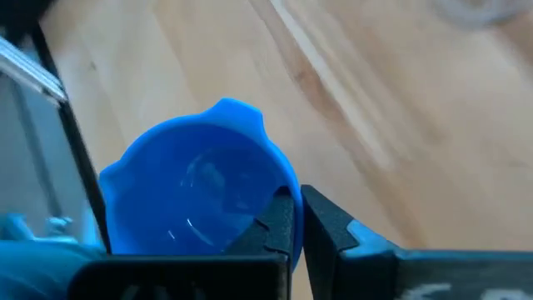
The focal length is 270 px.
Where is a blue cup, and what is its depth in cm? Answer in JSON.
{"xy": [195, 178], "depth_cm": 13.0}
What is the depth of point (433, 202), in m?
0.154
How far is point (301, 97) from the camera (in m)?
0.187
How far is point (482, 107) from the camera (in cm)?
14.6
